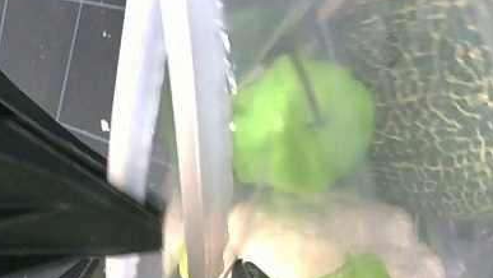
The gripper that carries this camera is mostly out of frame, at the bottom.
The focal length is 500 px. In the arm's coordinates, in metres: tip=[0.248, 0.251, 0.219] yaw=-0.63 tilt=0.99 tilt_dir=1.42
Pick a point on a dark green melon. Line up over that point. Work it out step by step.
Dark green melon: at (456, 152)
Going straight down, the gripper lands at: (182, 268)
Offset right in the picture ≈ 0.058 m
Offset up in the picture ≈ 0.048 m
Picture right, in the arm's axes = (cos(yaw), sin(yaw)) = (cos(-0.63), sin(-0.63)) = (0.808, -0.589)
Picture up, in the arm's axes = (-sin(yaw), cos(yaw)) = (0.589, 0.808)
Move = offset right × picture right + offset up × picture up = 0.058 × (0.808, -0.589) + 0.048 × (0.589, 0.808) = (0.075, 0.005) m
Target = tip + move = (0.248, 0.251) + (0.075, 0.005) = (0.323, 0.256) m
Distance to move = √(0.075² + 0.005²) = 0.075 m
Already lined up (within 0.02 m)? 0.075 ≥ 0.02, so no
